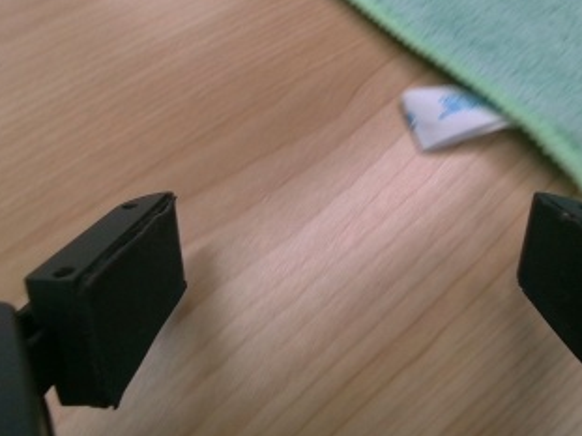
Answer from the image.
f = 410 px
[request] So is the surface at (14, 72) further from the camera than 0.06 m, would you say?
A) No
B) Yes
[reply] B
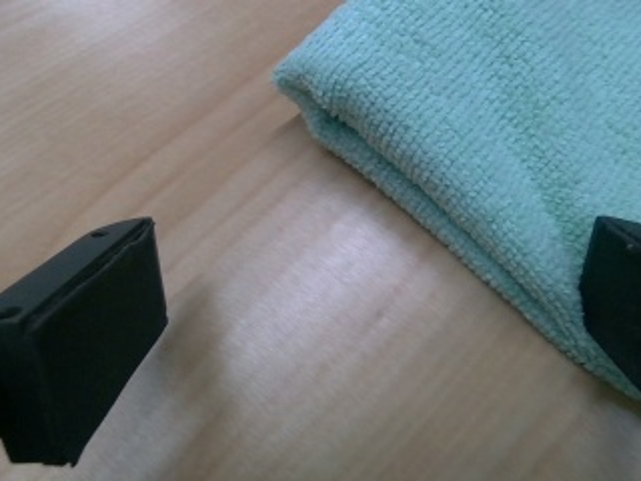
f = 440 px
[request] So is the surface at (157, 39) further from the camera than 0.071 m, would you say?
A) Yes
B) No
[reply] A
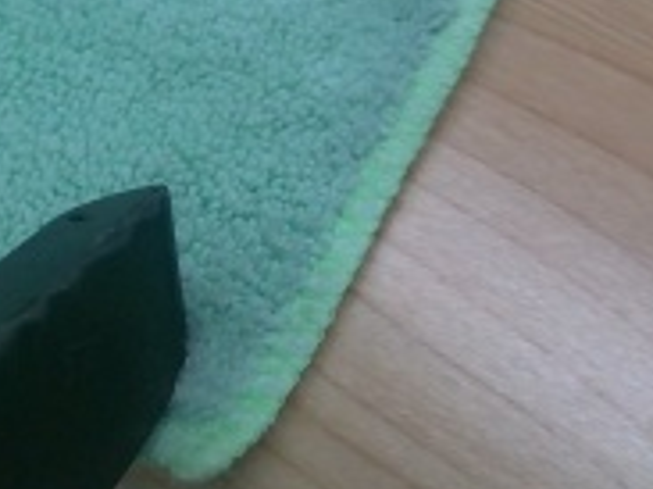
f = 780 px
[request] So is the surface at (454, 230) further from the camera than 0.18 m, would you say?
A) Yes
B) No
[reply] B
